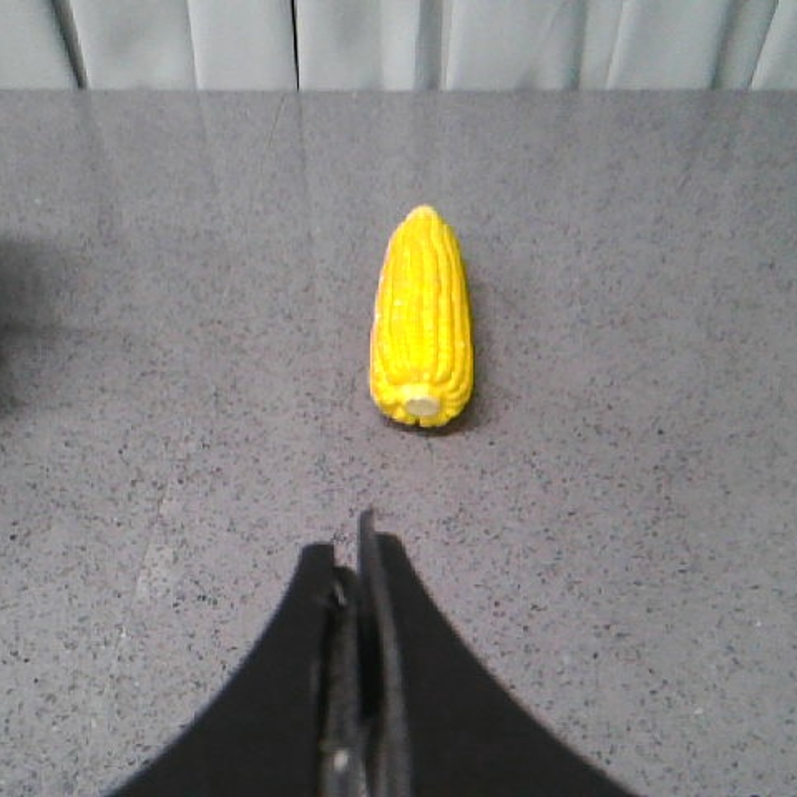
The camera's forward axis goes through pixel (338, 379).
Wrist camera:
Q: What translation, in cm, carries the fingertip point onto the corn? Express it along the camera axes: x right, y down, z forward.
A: (3.6, -5.1, 28.0)
